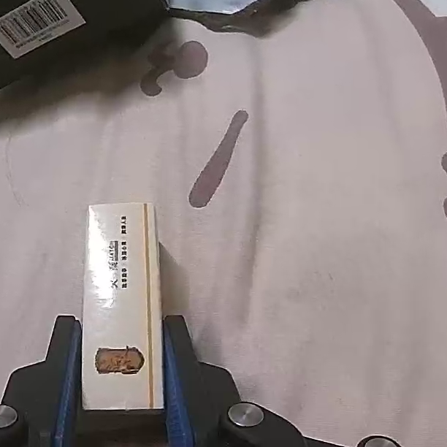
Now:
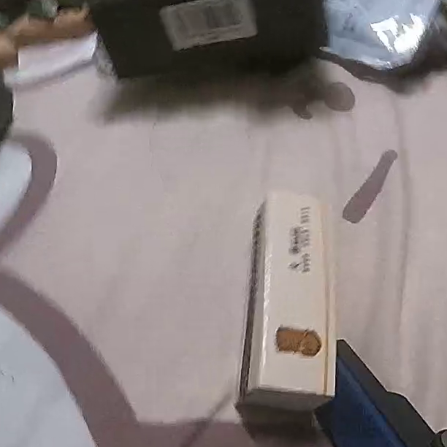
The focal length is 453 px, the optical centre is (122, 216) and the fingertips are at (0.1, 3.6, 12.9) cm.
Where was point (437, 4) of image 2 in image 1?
out of view
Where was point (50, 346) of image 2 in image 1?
out of view
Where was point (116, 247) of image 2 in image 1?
out of view
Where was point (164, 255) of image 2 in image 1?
[18, 279]
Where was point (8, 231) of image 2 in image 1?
out of view
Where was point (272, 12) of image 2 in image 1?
out of view
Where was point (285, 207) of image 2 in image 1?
[104, 220]
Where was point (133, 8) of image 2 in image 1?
out of view
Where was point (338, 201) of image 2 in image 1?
[182, 185]
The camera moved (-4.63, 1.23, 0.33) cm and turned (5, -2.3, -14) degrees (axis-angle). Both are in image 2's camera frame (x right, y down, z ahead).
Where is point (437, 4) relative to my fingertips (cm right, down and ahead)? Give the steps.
In image 1: out of view, so can't triangulate
Depth ≈ 16.6 cm
Right of the camera ≈ 15.7 cm
Down from the camera ≈ -10.6 cm
Offset = (right, down, depth) − fingertips = (15.7, -10.6, 16.6) − (0.1, 3.6, 12.9) = (15.6, -14.2, 3.7) cm
Between the fingers? no
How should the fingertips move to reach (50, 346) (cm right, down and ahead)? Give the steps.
In image 1: out of view, so can't triangulate
Depth ≈ 12.7 cm
Right of the camera ≈ -2.1 cm
Down from the camera ≈ 3.8 cm
Offset = (right, down, depth) − fingertips = (-2.1, 3.8, 12.7) − (0.1, 3.6, 12.9) = (-2.2, 0.2, -0.2) cm
Between the fingers? maybe
